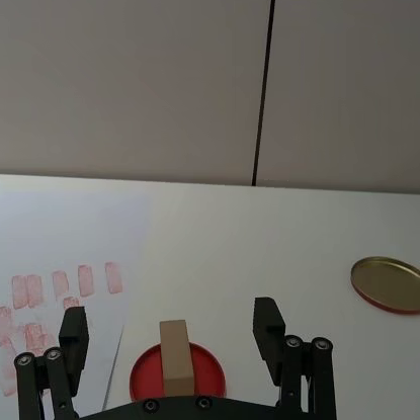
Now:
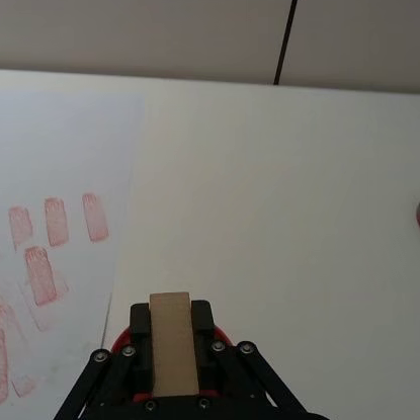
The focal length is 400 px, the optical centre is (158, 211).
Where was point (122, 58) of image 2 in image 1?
[137, 168]
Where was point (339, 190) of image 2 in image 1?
[294, 260]
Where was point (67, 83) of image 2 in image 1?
[95, 186]
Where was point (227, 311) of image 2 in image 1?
[205, 340]
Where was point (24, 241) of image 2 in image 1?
[63, 293]
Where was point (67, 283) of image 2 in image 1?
[92, 321]
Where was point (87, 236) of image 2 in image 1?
[107, 290]
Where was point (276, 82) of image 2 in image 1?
[252, 184]
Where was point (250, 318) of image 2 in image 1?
[221, 345]
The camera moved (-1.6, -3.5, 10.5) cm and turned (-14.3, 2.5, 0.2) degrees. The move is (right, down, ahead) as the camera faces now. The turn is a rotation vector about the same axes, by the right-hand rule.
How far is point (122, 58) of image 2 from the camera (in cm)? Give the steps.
Same point in image 1: (137, 168)
Lens distortion: small
With the camera's turn undone = (137, 168) rotated by (14.3, -2.5, -0.2) degrees = (117, 62)
Disparity in x = 117 − 122 = -5 px, too small to triangulate
Estimated depth ≈ 37.0 cm
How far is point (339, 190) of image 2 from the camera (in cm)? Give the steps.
Same point in image 1: (294, 260)
Lens distortion: small
With the camera's turn undone = (294, 260) rotated by (14.3, -2.5, -0.2) degrees = (275, 159)
Disparity in x = 275 − 339 = -64 px
Pixels from centre = 275 − 158 = 117 px
Depth = (focal length × move right − pixels from centre × move ahead) / disparity = (400 × (-1.6) − 117 × 10.5) / (-64) = (-640 − 1228.5) / (-64) = -1868.5 / (-64) = 29.2 cm
